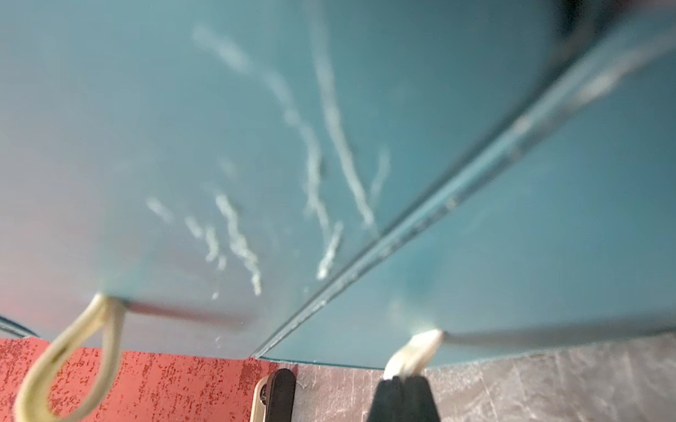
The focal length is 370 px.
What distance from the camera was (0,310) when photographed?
10.7 cm

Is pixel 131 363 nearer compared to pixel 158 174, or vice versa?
pixel 158 174

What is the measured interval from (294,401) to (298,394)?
0.044 feet

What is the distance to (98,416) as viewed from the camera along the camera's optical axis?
0.59m

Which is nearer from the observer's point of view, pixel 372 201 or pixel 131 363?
pixel 372 201

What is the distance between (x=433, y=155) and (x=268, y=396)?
464 millimetres

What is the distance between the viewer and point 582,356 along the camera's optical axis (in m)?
0.10

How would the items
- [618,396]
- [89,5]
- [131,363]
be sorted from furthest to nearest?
[131,363] → [618,396] → [89,5]

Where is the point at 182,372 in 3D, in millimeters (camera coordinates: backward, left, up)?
(-629, 228, -227)

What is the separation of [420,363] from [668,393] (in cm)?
5.6

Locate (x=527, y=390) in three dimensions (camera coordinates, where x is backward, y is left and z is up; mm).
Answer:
(-113, -60, -53)

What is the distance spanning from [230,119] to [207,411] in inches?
26.57

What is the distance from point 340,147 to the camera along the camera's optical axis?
0.04 metres

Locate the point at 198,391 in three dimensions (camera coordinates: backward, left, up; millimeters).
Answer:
(-626, 204, -253)

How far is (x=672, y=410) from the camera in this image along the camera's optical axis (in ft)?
0.24

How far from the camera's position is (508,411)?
0.12m

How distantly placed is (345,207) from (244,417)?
66.9cm

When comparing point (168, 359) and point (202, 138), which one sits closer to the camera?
point (202, 138)

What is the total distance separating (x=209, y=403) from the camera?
0.62 meters

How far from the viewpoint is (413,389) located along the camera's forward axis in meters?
0.09

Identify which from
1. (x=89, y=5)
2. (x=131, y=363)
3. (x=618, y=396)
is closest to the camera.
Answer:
(x=89, y=5)

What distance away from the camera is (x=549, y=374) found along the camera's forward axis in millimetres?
106

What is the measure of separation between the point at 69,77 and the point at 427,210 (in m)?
0.04
